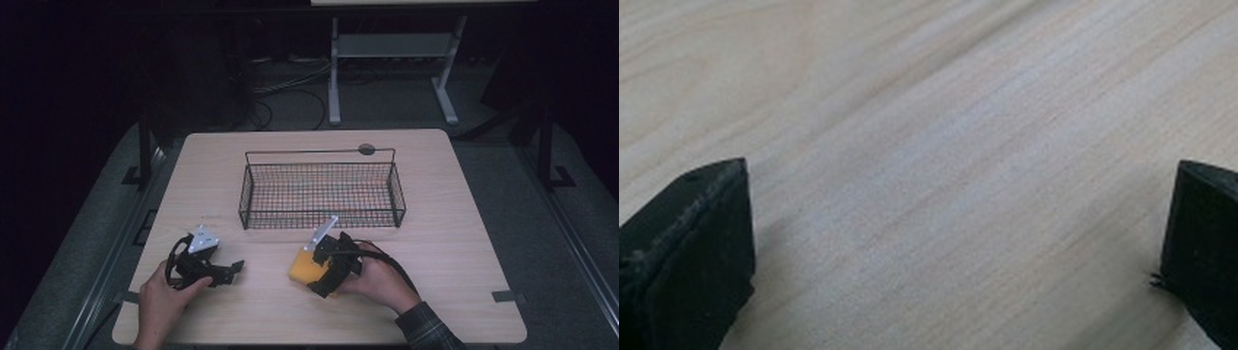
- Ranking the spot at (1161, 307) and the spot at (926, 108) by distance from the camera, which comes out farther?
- the spot at (926, 108)
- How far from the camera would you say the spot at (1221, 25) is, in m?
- 0.142 meters
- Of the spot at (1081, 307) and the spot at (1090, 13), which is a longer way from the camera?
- the spot at (1090, 13)
